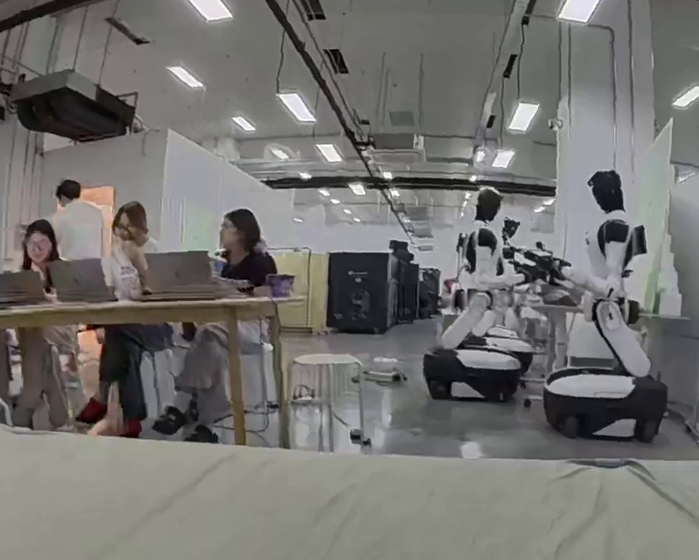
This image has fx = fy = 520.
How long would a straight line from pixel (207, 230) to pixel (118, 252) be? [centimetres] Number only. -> 548.5
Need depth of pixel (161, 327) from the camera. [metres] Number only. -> 2.797
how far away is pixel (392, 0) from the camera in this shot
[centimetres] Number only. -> 672.5
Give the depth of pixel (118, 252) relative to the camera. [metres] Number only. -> 2.656
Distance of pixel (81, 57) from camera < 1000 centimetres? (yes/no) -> Yes
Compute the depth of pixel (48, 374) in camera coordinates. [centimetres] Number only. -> 261.7
